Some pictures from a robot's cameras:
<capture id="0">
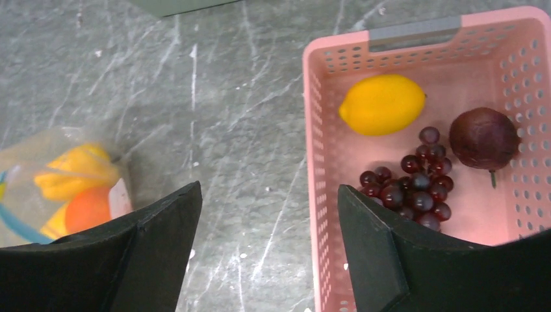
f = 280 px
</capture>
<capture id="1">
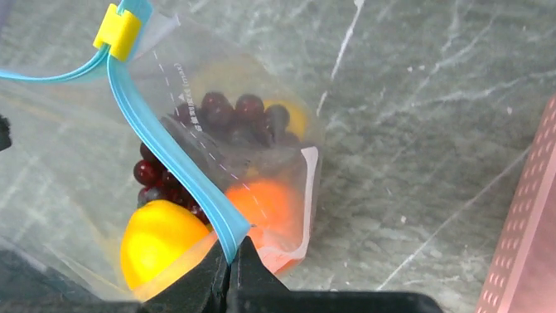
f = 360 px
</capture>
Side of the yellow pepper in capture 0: left.
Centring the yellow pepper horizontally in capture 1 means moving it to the right.
